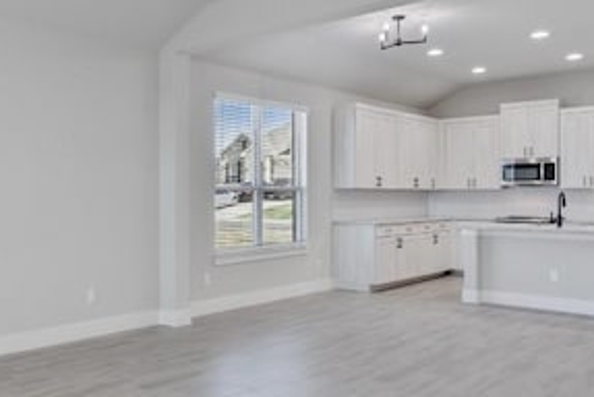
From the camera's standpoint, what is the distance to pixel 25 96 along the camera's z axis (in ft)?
15.8

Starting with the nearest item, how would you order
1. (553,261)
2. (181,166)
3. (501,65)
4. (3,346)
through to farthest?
(3,346)
(181,166)
(553,261)
(501,65)

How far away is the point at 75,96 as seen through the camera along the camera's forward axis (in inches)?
206

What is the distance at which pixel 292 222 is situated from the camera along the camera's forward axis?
26.5 ft

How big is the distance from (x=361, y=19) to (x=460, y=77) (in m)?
4.07

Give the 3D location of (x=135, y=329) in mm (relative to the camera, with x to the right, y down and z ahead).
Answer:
(-1544, 1251, 5744)

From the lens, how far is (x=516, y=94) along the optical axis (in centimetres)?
1054

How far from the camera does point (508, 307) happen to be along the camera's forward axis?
7630mm

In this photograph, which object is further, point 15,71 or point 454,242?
point 454,242

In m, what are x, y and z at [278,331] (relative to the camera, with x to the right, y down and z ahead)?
(-0.21, 1.23, 5.88)

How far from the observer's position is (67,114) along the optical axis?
5.16 m

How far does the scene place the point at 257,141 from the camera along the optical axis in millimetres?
7451

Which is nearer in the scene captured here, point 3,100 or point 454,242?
point 3,100

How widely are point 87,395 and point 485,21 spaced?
5.44 metres

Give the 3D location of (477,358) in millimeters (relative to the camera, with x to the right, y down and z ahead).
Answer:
(1323, 1241, 5278)

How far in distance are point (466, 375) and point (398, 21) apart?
3626 millimetres

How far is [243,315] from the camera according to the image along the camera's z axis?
6.61 m

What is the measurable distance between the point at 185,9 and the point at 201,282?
2.78 metres

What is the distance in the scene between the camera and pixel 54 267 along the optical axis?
5.05 m

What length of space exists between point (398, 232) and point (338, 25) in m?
3.39

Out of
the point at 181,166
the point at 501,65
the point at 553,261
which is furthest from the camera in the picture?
the point at 501,65

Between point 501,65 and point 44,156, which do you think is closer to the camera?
point 44,156

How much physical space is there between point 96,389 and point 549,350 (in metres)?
3.70
